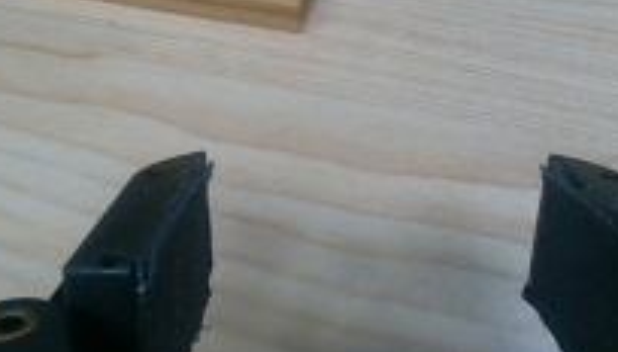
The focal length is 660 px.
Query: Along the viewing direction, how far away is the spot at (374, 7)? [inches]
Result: The spot at (374, 7) sits 7.2 inches from the camera.
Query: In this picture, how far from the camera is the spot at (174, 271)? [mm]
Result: The spot at (174, 271) sits 80 millimetres from the camera.
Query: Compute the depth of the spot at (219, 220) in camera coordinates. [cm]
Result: The distance between the lens and the spot at (219, 220) is 14.7 centimetres.
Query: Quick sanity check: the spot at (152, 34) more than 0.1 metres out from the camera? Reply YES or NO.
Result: YES
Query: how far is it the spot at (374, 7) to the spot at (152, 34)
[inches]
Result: Straight-line distance, the spot at (374, 7) to the spot at (152, 34): 2.4 inches.
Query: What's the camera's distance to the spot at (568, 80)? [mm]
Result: Along the camera's viewing axis, the spot at (568, 80) is 166 millimetres out.
